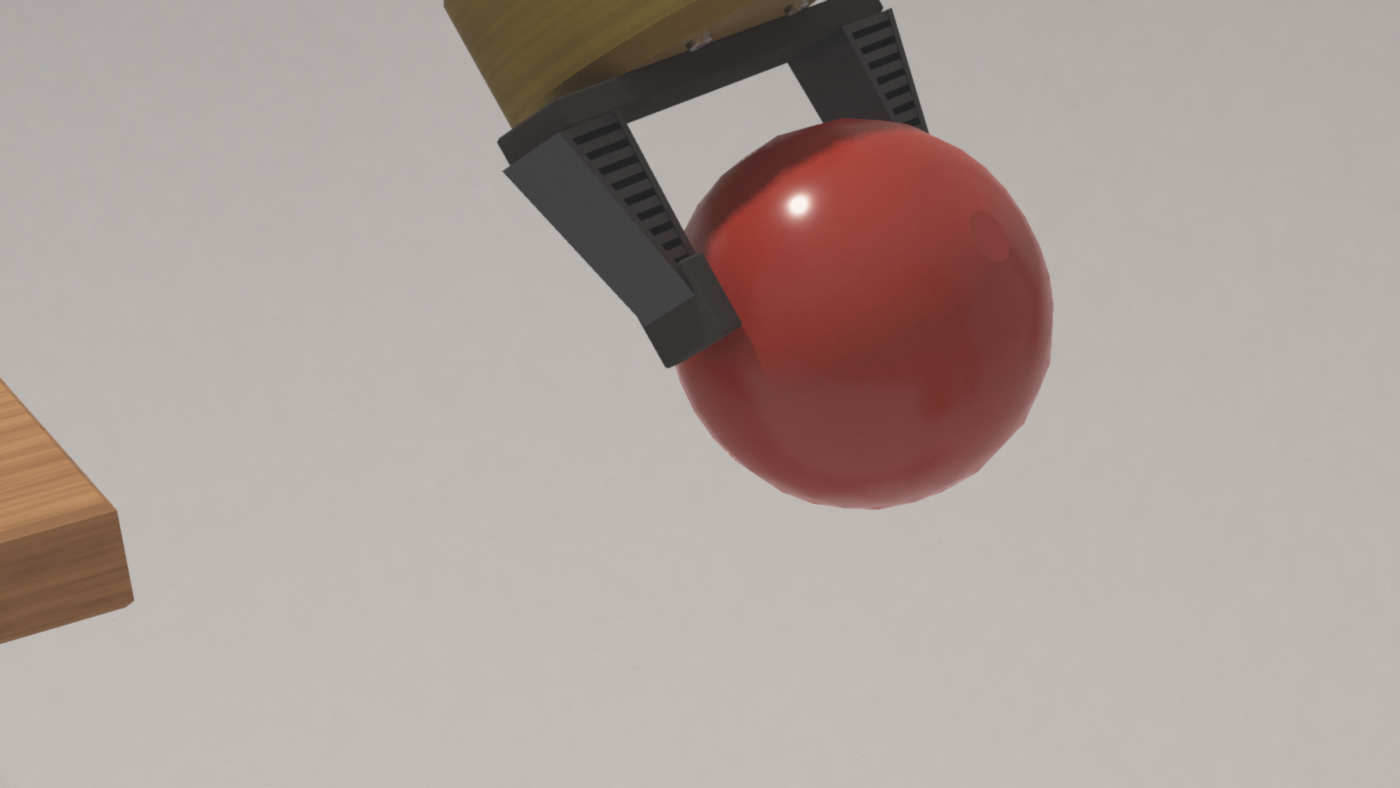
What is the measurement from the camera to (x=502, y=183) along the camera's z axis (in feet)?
9.742

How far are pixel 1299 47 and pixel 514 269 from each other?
66.2 centimetres

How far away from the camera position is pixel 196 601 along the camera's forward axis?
7.693 ft

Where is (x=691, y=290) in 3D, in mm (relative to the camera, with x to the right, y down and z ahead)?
(-2, -19, 727)

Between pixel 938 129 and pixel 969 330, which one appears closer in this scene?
pixel 969 330

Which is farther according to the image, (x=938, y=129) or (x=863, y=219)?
(x=938, y=129)

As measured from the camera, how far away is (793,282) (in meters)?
0.728

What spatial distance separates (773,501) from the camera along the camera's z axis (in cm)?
237.9

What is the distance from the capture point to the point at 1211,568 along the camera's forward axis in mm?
2225

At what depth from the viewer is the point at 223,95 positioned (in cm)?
325.2

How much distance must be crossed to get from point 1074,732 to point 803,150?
135.1cm

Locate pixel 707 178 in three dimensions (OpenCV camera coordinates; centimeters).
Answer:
(0.6, -15.9, 292.5)

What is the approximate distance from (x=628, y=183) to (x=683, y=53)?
1.32 inches

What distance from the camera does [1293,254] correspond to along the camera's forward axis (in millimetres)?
2648

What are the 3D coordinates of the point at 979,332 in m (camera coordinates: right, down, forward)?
(0.052, -0.011, 0.734)

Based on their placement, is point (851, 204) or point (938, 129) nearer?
point (851, 204)

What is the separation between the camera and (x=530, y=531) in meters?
2.381

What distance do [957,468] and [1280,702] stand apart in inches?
53.26

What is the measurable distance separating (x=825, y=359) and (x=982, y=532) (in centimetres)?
158.5

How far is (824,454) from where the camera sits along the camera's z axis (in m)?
0.738

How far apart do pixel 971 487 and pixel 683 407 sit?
0.798 feet
